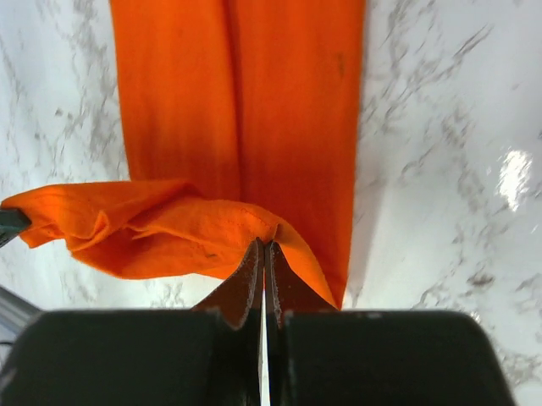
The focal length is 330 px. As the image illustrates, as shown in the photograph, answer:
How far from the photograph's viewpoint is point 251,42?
209mm

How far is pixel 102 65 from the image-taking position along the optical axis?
0.971 feet

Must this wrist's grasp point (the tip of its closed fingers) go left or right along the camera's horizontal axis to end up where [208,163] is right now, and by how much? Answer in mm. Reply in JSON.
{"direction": "left", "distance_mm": 44}

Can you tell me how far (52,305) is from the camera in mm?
497

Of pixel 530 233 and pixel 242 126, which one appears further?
pixel 242 126

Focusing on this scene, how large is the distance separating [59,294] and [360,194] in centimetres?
46.9

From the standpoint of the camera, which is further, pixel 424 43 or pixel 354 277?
pixel 354 277

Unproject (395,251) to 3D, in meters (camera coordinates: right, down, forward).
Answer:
(0.079, 0.030, 0.207)

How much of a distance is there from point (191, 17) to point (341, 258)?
0.634 feet

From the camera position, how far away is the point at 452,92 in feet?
0.55

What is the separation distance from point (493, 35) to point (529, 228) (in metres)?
0.10

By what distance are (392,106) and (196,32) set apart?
142mm

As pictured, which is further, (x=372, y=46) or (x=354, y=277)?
(x=354, y=277)

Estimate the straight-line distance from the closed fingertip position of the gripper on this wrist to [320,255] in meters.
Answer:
0.09

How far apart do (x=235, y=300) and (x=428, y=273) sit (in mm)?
159

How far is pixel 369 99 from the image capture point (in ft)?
0.62

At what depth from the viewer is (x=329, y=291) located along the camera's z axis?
20.6 centimetres

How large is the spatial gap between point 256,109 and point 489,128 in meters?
0.13

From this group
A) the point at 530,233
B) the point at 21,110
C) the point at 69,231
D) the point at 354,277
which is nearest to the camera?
the point at 530,233

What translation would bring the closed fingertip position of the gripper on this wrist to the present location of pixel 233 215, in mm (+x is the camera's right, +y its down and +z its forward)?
(-15, -15, 5)

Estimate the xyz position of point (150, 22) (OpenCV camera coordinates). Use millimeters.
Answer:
(-90, -137, 247)

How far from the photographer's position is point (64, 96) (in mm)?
337

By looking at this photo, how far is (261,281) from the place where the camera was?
0.324 ft

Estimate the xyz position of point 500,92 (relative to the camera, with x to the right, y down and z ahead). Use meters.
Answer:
(0.112, -0.054, 0.159)

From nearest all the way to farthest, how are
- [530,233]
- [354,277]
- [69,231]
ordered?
[530,233]
[69,231]
[354,277]

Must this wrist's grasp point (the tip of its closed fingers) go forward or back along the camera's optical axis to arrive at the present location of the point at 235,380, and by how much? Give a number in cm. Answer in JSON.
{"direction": "back", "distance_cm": 9.6}

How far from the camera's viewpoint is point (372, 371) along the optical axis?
0.098 feet
